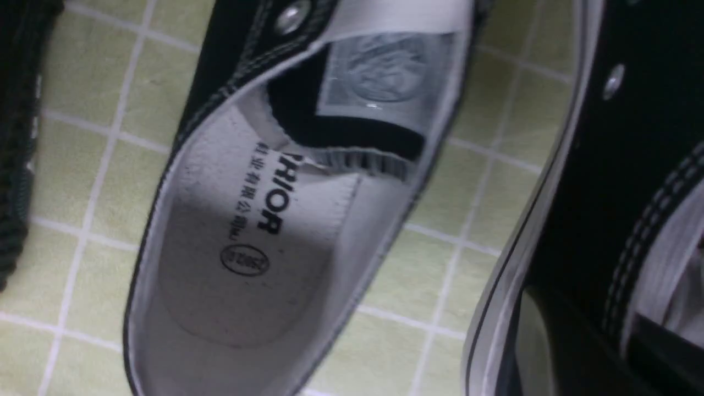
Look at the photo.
Input: Distance from camera to the point at (516, 158) minus distance to the point at (415, 163): what is it?
Output: The gap is 4.0 in.
Input: Distance from camera to the point at (13, 240) minus distance to the point at (515, 334): what is it?
Output: The gap is 1.9 in.
Input: Does the gap between the lens and the point at (261, 160) exceed 5 in? Yes or no?
Output: yes
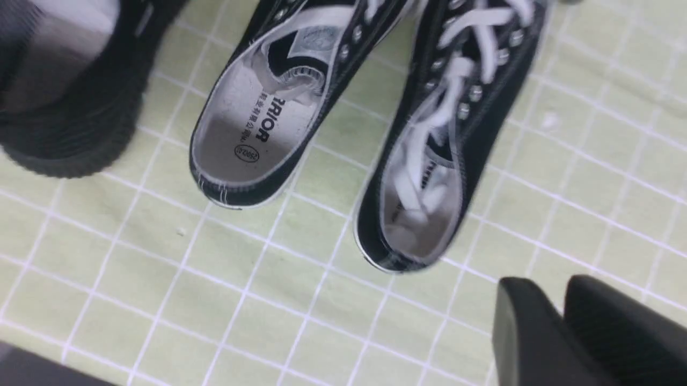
Input: Does the gap between the lens and the point at (194, 215) exceed 20 in? Yes or no?
Output: no
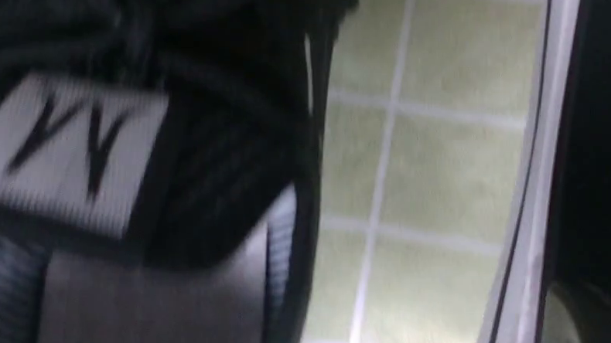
Input: Does the gap between the lens and the point at (355, 308) exceed 20 in? Yes or no?
Output: no
